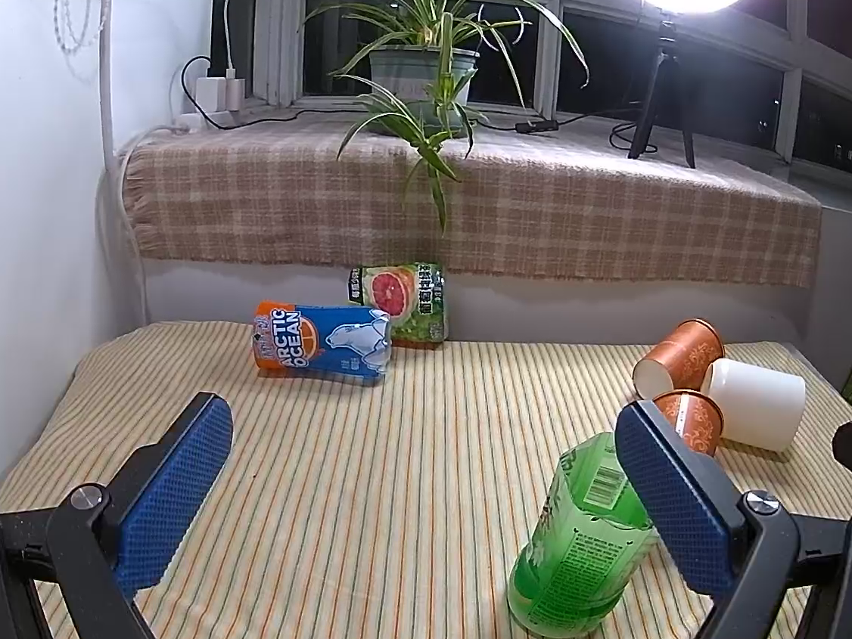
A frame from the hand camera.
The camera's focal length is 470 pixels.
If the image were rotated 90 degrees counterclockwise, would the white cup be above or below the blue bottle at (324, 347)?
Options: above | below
above
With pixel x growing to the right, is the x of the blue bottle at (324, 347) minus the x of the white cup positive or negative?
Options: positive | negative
negative
